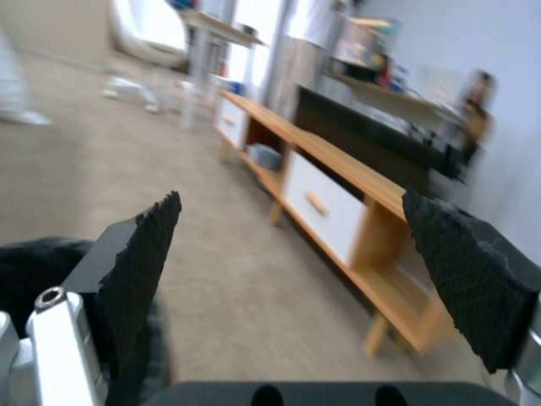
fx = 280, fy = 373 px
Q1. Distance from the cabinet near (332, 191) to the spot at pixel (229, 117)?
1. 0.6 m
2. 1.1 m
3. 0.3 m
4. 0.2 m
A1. 2.

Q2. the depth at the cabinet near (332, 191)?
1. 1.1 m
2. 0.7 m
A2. 1.

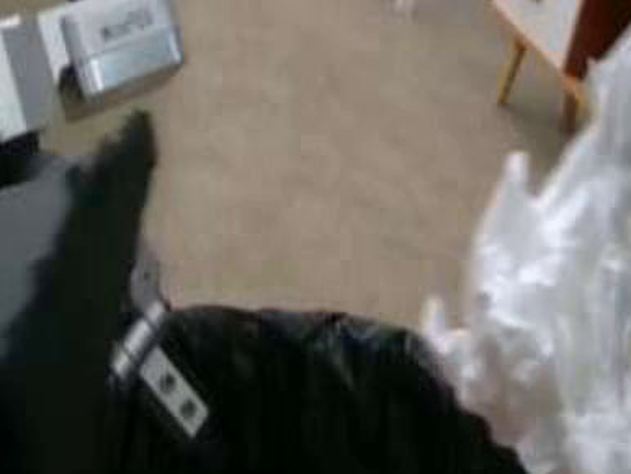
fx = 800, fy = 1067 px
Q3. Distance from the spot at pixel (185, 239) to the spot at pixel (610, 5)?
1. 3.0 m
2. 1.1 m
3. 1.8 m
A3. 2.

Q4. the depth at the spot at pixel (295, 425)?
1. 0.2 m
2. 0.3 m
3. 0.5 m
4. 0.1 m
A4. 2.

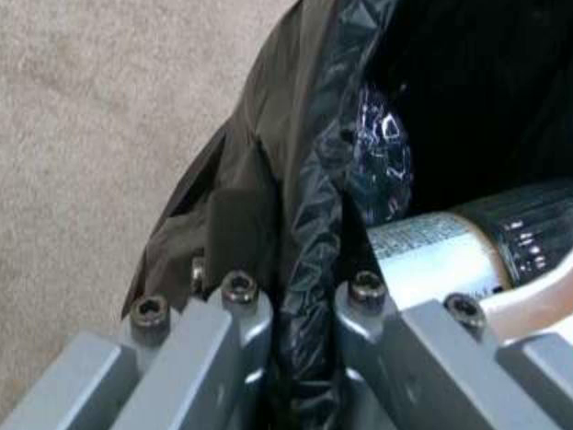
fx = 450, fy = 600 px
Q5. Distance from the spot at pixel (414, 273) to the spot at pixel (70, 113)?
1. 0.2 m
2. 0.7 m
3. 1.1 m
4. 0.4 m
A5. 4.

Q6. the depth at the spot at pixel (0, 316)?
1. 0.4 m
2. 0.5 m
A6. 1.

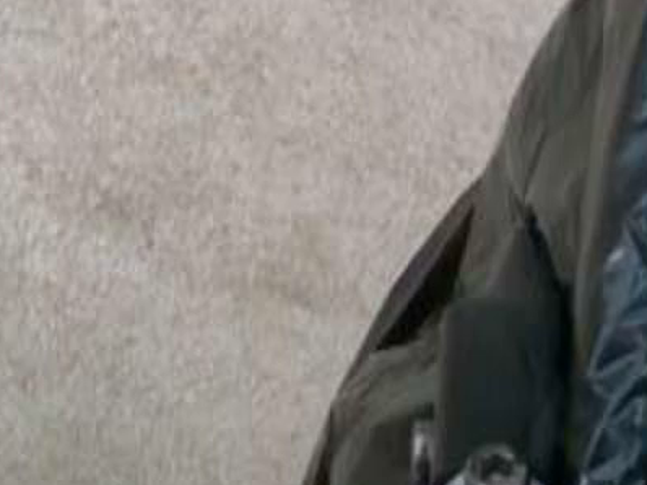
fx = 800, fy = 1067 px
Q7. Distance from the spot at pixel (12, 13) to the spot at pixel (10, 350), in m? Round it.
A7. 0.2 m

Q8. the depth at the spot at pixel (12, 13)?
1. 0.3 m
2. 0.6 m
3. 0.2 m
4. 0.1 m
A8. 2.

